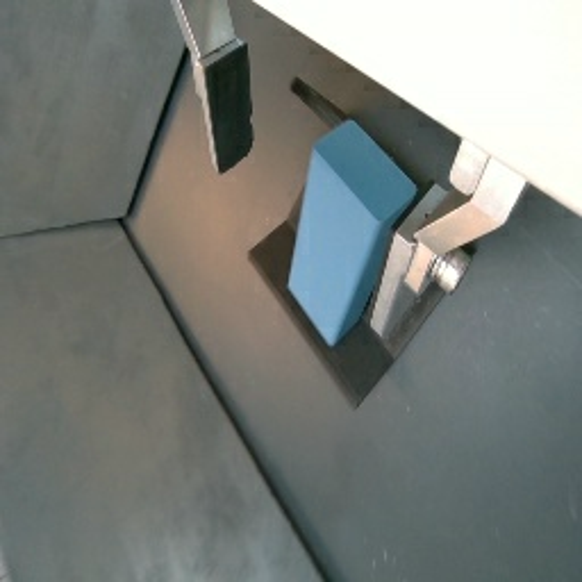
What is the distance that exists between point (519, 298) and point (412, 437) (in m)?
0.101

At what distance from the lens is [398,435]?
0.859ft

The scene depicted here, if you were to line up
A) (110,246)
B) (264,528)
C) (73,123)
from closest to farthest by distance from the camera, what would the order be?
(264,528) < (73,123) < (110,246)

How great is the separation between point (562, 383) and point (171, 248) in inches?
13.42

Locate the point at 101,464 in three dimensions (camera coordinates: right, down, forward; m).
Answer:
(-0.169, 0.120, 0.324)

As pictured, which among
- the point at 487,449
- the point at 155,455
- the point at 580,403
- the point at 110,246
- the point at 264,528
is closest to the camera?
the point at 580,403

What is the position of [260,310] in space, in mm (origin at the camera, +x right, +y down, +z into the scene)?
(-22, 13, 322)

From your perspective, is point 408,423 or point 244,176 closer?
point 408,423

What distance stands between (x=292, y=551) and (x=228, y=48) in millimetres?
290

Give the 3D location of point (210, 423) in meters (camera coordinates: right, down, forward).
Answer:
(-0.071, 0.095, 0.337)

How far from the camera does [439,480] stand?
0.815 ft

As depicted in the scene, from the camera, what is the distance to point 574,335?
0.203 metres

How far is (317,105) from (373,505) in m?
0.225

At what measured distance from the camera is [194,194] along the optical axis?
35.5 centimetres

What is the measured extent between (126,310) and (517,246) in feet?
1.160

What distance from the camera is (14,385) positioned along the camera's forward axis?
0.350m

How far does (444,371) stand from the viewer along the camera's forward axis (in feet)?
0.794

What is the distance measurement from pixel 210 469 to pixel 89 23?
12.95 inches

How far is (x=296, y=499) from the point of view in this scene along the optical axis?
31.6cm

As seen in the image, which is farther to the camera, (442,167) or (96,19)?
(96,19)

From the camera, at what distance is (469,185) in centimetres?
9.4

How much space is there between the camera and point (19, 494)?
0.316m

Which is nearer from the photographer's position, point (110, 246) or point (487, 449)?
point (487, 449)
